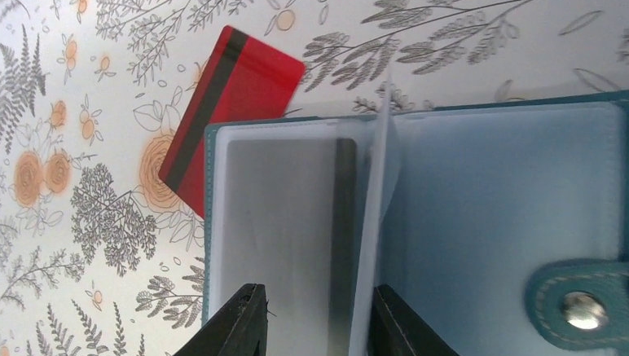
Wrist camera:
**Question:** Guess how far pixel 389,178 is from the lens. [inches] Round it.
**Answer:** 5 inches

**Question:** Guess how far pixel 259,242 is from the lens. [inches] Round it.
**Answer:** 5 inches

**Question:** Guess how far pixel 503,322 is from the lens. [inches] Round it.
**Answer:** 4 inches

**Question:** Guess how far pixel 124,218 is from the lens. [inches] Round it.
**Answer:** 8 inches

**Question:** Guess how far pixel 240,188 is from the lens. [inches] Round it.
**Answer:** 6 inches

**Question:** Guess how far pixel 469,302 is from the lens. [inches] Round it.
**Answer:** 4 inches

